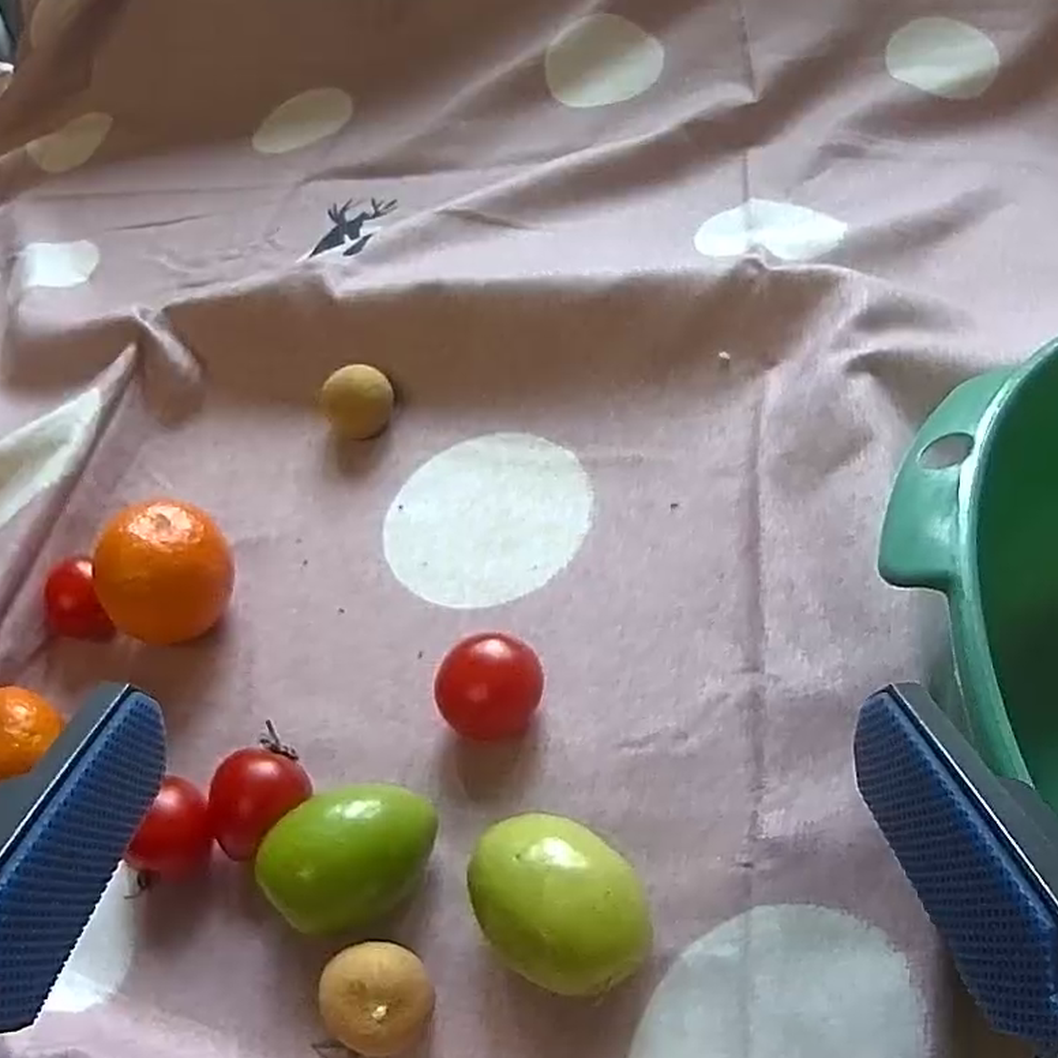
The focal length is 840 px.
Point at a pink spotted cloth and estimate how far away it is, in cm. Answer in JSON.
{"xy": [687, 117], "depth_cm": 39.5}
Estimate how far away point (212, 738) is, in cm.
22.9
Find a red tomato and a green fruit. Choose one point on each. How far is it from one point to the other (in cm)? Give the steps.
Red tomato: pixel (490, 683), depth ≈ 20.6 cm
Green fruit: pixel (558, 905), depth ≈ 15.3 cm
Offset in the image plane ≈ 3.7 cm
Depth offset = 20.6 - 15.3 = 5.3 cm
Total distance = sqrt(offset in the image plane^2 + depth offset^2) = sqrt(3.7^2 + 5.3^2) = 6.5 cm
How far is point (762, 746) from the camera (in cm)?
18.4
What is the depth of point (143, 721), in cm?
10.4
